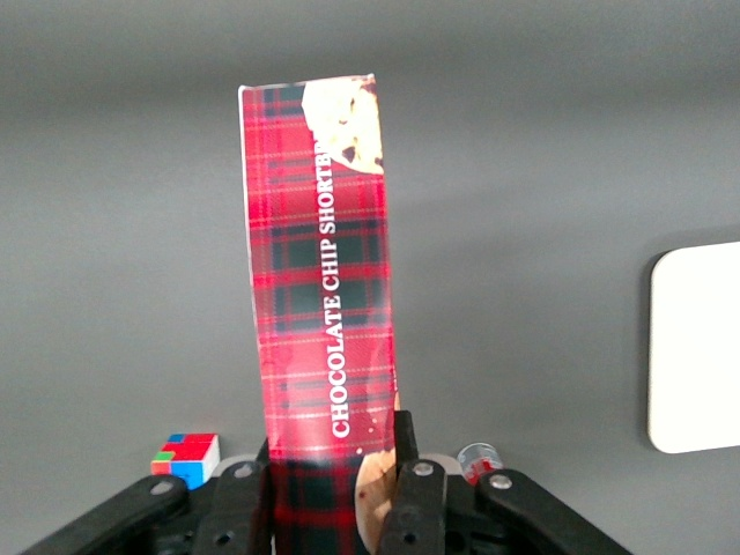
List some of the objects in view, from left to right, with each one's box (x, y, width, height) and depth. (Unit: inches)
colorful puzzle cube: [151, 434, 70, 55]; 20.0 in
red and clear container: [457, 443, 47, 43]; 21.7 in
white rectangular board: [649, 243, 91, 210]; 21.8 in

